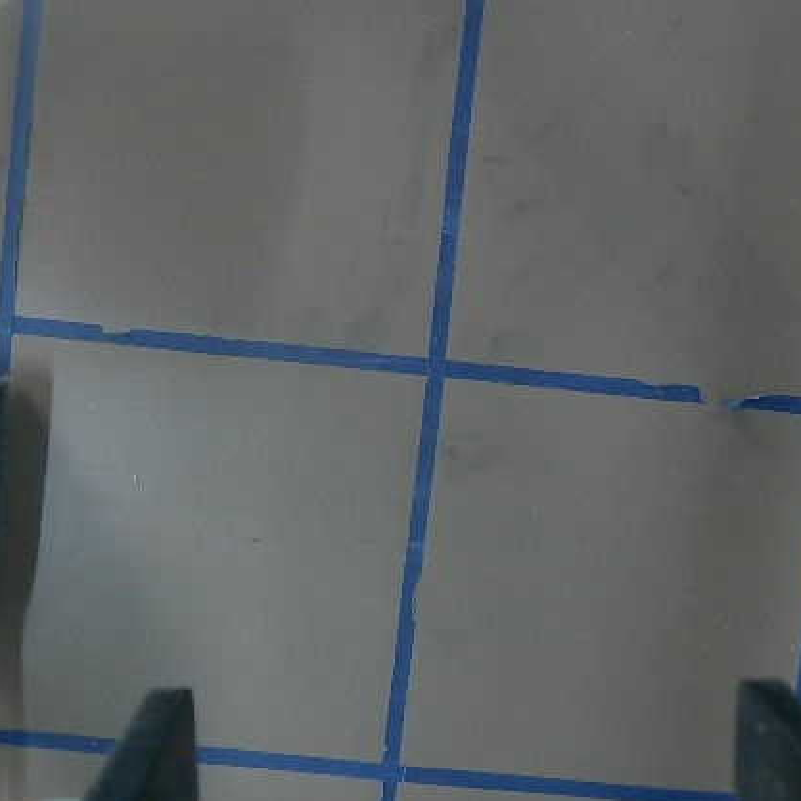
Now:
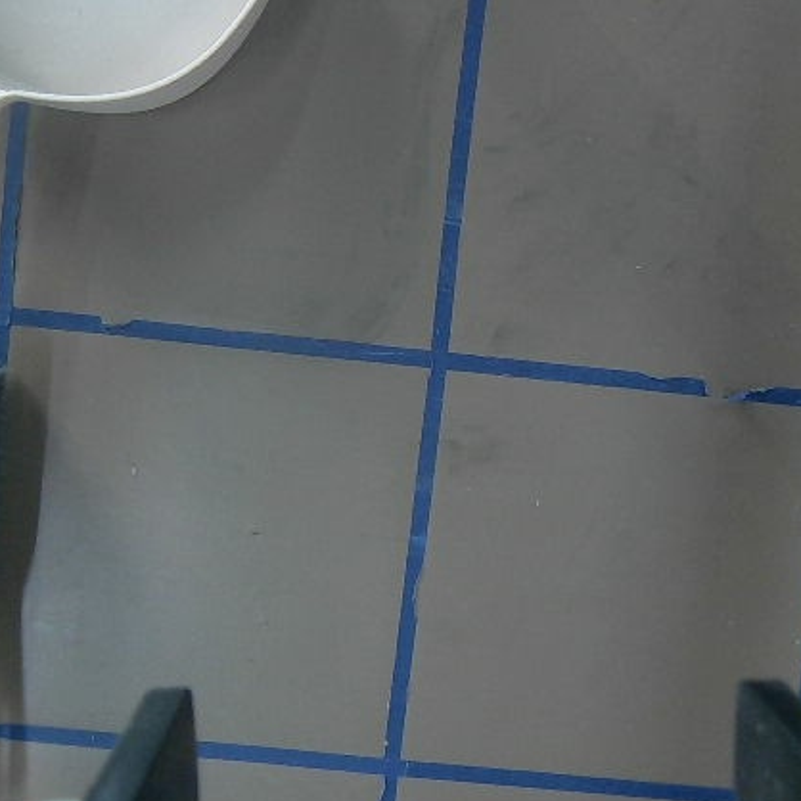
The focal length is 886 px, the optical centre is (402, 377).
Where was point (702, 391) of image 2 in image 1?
[697, 399]
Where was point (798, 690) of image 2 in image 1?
[795, 692]
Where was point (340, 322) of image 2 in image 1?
[338, 331]
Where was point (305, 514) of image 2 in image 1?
[304, 521]
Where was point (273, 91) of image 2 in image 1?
[272, 102]
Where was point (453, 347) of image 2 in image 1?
[450, 355]
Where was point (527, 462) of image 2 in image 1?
[525, 469]
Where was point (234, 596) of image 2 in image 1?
[234, 603]
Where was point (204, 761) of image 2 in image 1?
[204, 766]
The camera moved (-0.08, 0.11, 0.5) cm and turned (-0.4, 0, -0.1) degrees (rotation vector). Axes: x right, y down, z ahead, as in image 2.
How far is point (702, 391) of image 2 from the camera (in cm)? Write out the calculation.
Same point in image 1: (697, 399)
Lens distortion: small
Without the rotation = (697, 399) rotated by (0.4, 0, 0.1) degrees = (697, 393)
Shift in x = 697 − 702 = -5 px, too small to triangulate
Depth by eye ≈ 50.5 cm
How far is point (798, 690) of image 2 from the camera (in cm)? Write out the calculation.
Same point in image 1: (795, 692)
Lens distortion: small
Without the rotation = (795, 692) rotated by (0.4, 0, 0.1) degrees = (793, 686)
Shift in x = 793 − 798 = -5 px, too small to triangulate
Depth by eye ≈ 51.9 cm
